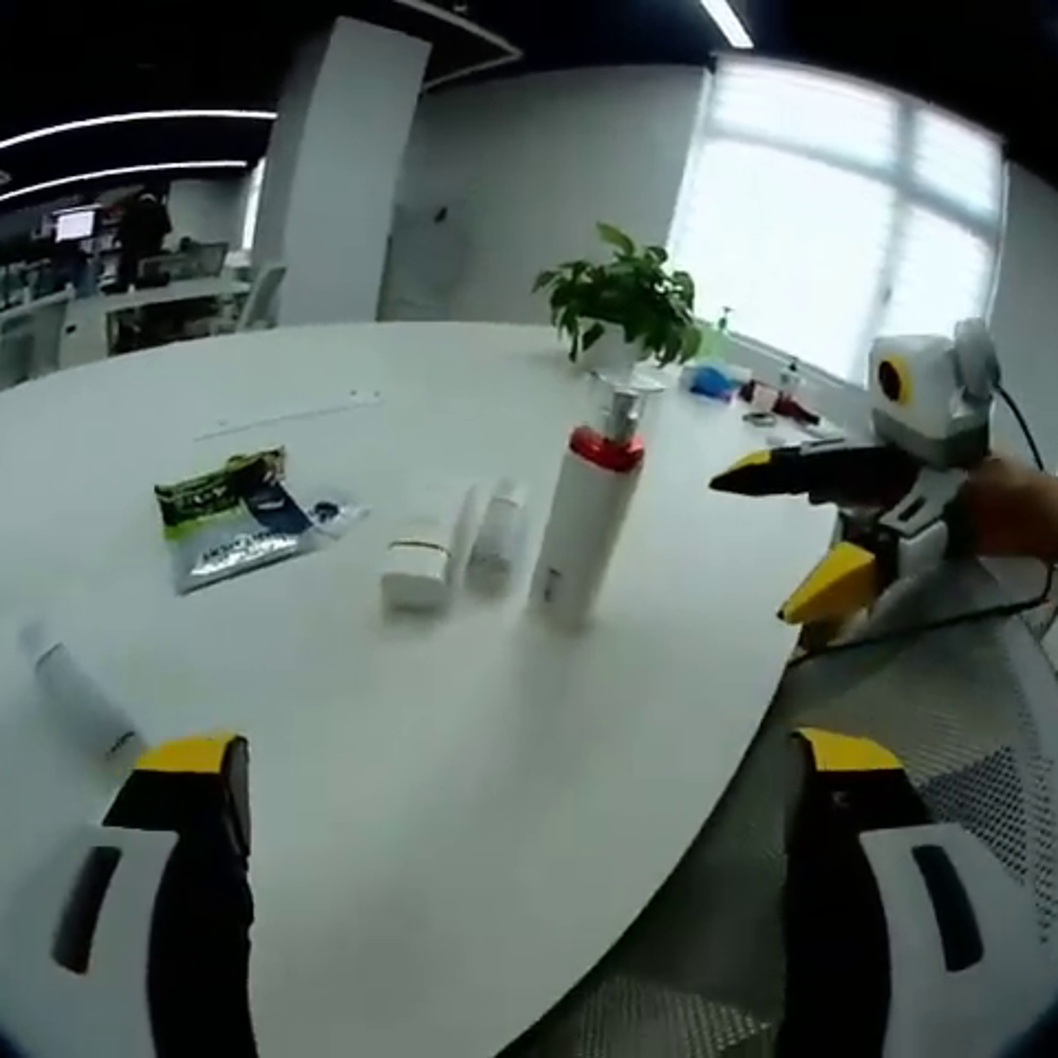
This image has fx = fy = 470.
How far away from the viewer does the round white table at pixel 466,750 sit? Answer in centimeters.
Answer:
about 22.0cm
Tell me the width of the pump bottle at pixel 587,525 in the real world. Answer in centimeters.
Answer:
about 4.2cm
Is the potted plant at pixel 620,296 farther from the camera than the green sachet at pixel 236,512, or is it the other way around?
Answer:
the potted plant
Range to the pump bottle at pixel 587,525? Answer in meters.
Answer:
about 0.266m
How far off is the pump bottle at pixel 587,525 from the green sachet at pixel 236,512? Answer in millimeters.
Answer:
about 277mm
